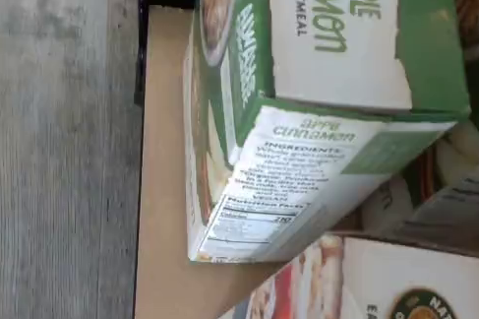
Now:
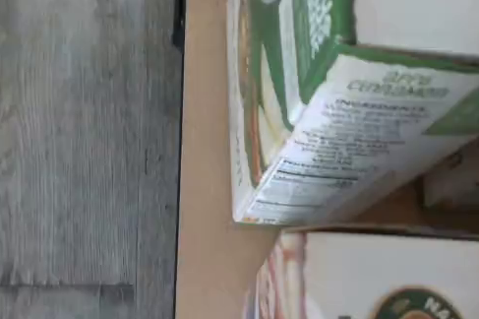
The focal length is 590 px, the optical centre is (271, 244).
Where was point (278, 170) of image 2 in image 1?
[224, 208]
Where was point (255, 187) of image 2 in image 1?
[205, 225]
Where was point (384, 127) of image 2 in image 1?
[309, 166]
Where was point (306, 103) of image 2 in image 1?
[241, 146]
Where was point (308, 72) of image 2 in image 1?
[241, 120]
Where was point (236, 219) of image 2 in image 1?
[191, 257]
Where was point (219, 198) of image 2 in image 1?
[176, 239]
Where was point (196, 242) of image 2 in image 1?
[153, 280]
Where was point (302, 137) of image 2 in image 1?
[241, 176]
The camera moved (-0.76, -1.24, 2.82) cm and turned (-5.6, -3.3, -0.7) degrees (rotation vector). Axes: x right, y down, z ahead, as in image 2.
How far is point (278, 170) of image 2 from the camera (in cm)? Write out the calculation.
Same point in image 1: (224, 208)
Lens distortion: small
Corrected for the turn = (224, 208) rotated by (5.6, 3.3, 0.7) degrees = (259, 149)
Disparity in y = 149 - 170 = -21 px
Pixels from centre = 149 - 244 = -95 px
Depth = (focal length * move down - pixels from centre * move ahead) / disparity = (590 * (-1.24) - (-95) * 2.82) / (-21) = (-731.6 - (-267.9)) / (-21) = -463.7 / (-21) = 22.1 cm
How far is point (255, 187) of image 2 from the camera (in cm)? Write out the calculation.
Same point in image 1: (205, 225)
Lens distortion: small
Corrected for the turn = (205, 225) rotated by (5.6, 3.3, 0.7) degrees = (239, 167)
Disparity in y = 167 - 187 = -20 px
Pixels from centre = 167 - 244 = -77 px
Depth = (focal length * move down - pixels from centre * move ahead) / disparity = (590 * (-1.24) - (-77) * 2.82) / (-20) = (-731.6 - (-217.14)) / (-20) = -514.46 / (-20) = 25.7 cm
